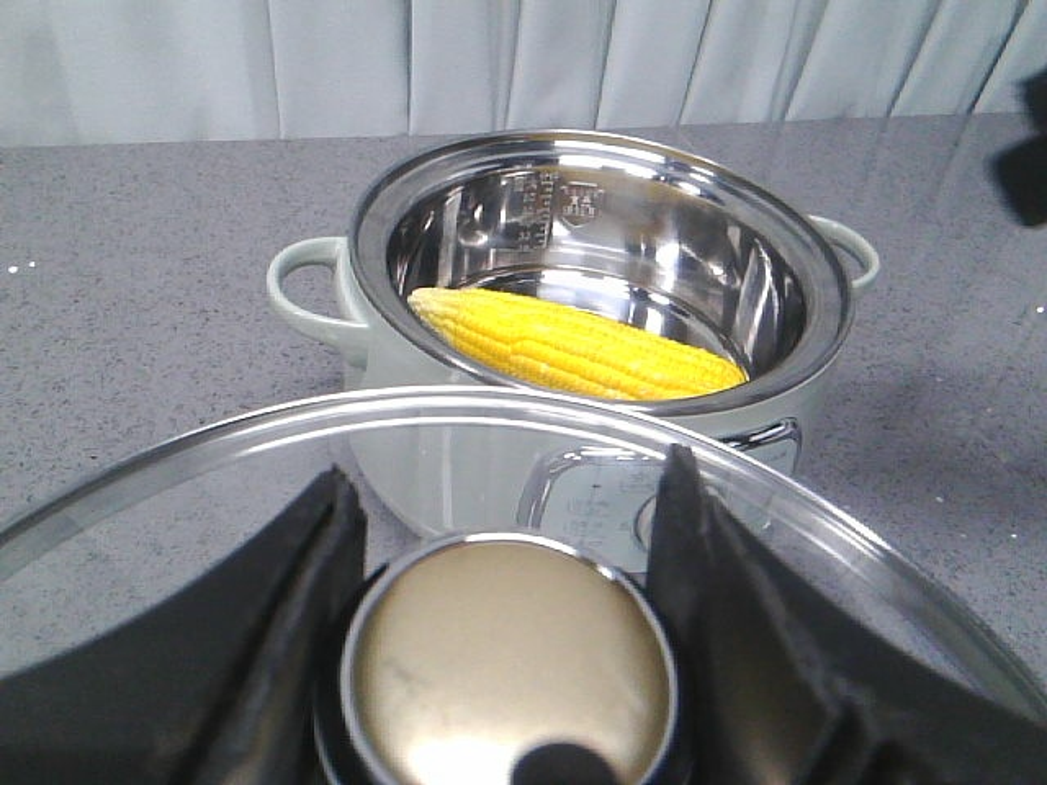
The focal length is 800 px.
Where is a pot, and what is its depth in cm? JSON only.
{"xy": [638, 233], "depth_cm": 47.5}
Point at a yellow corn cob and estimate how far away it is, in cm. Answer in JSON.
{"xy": [550, 344], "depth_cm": 39.5}
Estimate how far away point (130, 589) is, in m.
0.352
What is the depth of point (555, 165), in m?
0.463
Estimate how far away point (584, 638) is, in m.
0.097
